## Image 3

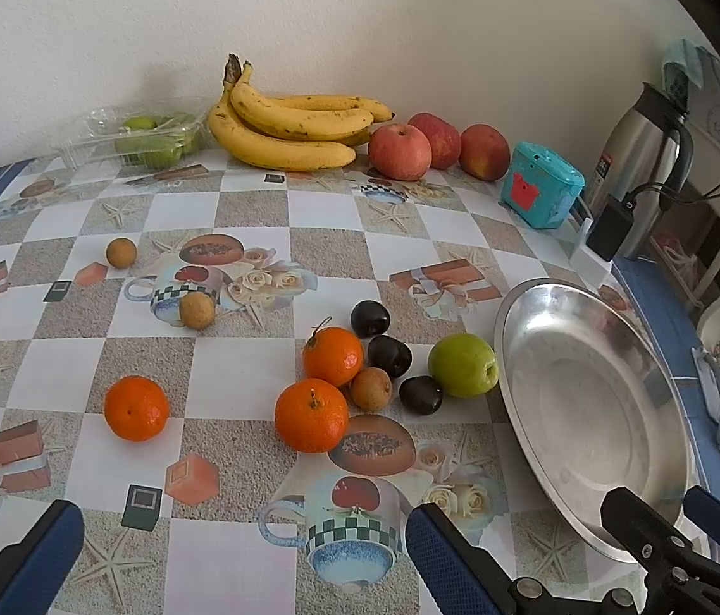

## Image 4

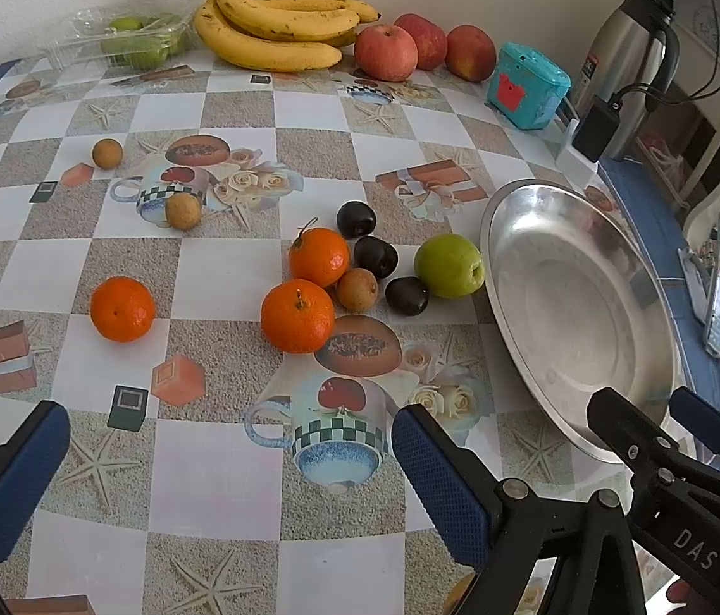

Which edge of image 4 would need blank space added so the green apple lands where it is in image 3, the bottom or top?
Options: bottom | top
top
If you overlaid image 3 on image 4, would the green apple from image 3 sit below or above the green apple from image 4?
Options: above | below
below
